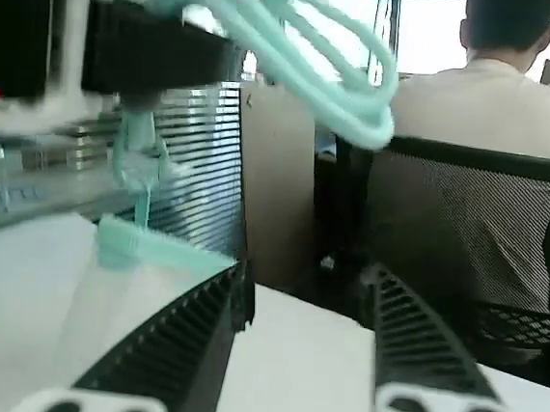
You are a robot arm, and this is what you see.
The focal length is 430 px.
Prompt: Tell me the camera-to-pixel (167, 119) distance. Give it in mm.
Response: ~1033 mm.

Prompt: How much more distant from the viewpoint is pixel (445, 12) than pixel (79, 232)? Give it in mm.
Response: ~1265 mm.

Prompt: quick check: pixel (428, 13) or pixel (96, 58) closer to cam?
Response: Pixel (96, 58).

